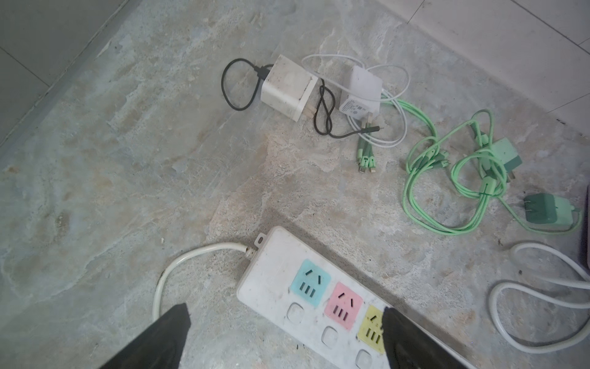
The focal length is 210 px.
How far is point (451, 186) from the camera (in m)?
0.312
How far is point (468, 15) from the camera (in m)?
0.346
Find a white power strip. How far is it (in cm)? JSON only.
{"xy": [293, 287], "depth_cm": 21.3}
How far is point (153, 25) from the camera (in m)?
0.268
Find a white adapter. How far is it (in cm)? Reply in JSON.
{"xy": [289, 83], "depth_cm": 25.5}
